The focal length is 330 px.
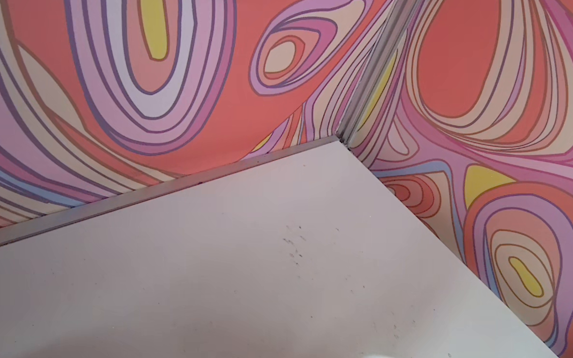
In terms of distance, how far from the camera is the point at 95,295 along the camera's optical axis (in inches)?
16.19

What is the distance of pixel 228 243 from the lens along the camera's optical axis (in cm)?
50.4

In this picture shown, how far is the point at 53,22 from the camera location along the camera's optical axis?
373 millimetres

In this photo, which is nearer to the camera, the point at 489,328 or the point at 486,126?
the point at 489,328

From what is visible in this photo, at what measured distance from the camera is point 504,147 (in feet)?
1.838

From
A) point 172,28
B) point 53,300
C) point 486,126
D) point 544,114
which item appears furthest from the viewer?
point 486,126

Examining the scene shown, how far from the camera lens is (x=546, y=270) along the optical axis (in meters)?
0.544

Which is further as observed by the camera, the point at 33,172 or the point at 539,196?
the point at 539,196

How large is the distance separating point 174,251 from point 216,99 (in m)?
0.220

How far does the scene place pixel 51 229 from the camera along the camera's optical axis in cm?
46.8

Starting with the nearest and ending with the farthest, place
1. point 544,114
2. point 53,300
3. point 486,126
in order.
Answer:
point 53,300 < point 544,114 < point 486,126

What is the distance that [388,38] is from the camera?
0.687m

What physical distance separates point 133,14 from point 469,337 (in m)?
0.634

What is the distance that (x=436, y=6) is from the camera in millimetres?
609

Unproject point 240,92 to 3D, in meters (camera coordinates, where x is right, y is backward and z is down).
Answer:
(-0.066, -0.562, -0.128)

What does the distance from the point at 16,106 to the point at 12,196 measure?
4.28 inches

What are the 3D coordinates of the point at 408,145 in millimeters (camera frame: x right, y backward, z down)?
(286, -723, -74)

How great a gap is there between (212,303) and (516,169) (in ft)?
1.872

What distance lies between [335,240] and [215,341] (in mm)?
247

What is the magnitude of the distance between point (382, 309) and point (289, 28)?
1.455 ft

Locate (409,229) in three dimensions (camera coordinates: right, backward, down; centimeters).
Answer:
(25.9, -64.0, 9.8)

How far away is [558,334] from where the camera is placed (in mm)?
549

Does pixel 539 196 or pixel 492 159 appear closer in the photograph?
pixel 539 196
